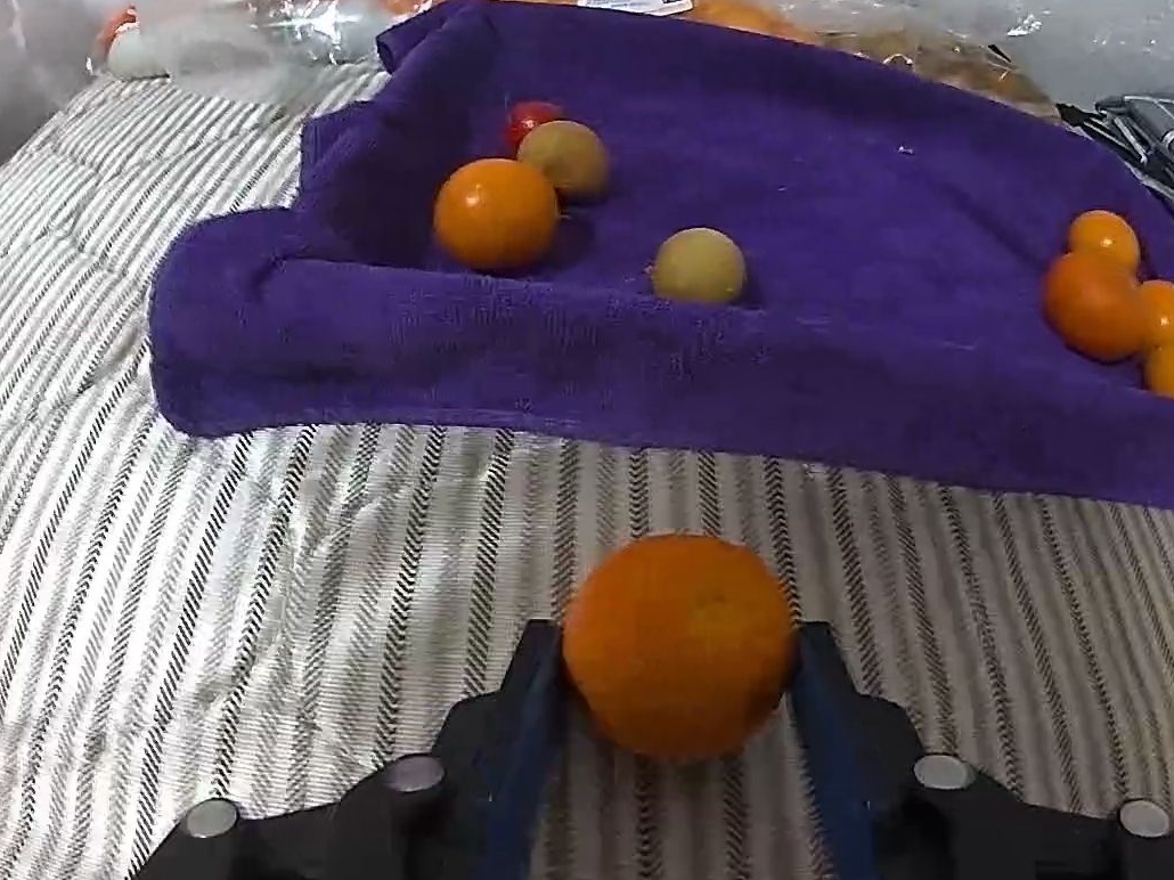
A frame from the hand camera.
First claim: the yellow-green fruit at column 696, row 265 is closer to the camera than the larger orange fruit at column 677, row 635. Second claim: the larger orange fruit at column 677, row 635 is closer to the camera than the yellow-green fruit at column 696, row 265. Which should be accepted, the first claim or the second claim? The second claim.
Moving the purple towel at column 899, row 213 away from the photo's centre by pulling: which side is the puller on, left or right? Right.
If rows were numbered upward starting from the bottom edge, which of the yellow-green fruit at column 696, row 265 or the larger orange fruit at column 677, row 635 would be in a higher-numbered row? The yellow-green fruit.
Reading the image line by line, starting at the top like a page of text, which of the larger orange fruit at column 677, row 635 or the yellow-green fruit at column 696, row 265 comes earlier? The yellow-green fruit.
